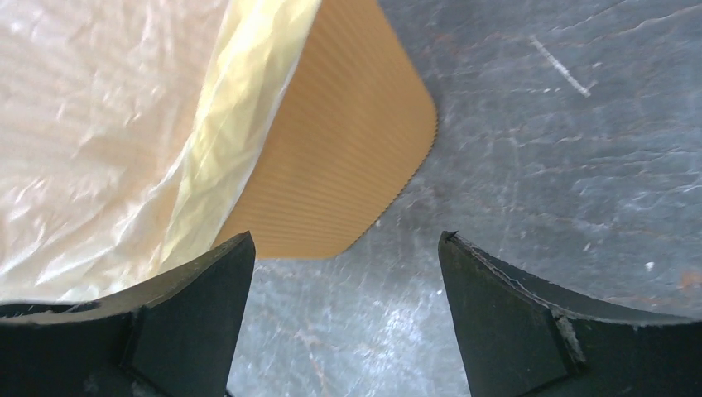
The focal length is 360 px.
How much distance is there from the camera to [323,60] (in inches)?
6.36

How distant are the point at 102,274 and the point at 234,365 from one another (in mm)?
270

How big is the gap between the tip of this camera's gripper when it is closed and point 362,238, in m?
0.178

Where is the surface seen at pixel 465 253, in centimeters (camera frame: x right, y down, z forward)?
(3.8, 1.8, 11.7)

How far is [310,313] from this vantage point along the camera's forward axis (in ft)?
1.112

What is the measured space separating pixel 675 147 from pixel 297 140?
0.767 ft

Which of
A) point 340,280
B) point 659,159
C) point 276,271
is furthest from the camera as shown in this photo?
point 276,271

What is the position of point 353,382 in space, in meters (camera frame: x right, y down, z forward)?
(0.004, 0.155, 0.301)

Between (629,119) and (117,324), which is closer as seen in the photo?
(117,324)

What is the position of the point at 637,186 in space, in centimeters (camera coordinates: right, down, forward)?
(18.6, -0.9, 22.8)

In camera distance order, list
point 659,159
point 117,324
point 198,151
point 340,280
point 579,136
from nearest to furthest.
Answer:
1. point 117,324
2. point 198,151
3. point 659,159
4. point 579,136
5. point 340,280

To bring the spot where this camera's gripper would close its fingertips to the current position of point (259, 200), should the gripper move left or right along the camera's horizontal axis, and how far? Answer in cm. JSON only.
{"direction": "left", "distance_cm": 4.5}

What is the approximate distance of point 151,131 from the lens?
4.62 inches

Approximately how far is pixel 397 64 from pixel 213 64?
0.141 metres

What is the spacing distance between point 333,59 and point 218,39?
0.066 m

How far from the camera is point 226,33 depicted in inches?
4.35

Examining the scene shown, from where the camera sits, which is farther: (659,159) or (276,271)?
(276,271)

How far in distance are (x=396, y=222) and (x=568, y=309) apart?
0.242 meters

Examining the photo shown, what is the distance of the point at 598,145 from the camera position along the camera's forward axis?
244 millimetres

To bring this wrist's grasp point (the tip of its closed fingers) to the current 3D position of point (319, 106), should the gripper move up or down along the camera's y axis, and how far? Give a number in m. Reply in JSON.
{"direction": "up", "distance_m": 0.063}

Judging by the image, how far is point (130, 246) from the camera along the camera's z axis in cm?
14.5

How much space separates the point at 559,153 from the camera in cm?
25.6

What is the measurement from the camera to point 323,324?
1.080ft

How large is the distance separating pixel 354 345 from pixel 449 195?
151 millimetres

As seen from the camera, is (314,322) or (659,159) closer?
(659,159)

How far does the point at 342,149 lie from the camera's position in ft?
0.696

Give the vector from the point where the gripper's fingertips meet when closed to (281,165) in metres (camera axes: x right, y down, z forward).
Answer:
(-0.033, -0.034, 0.033)
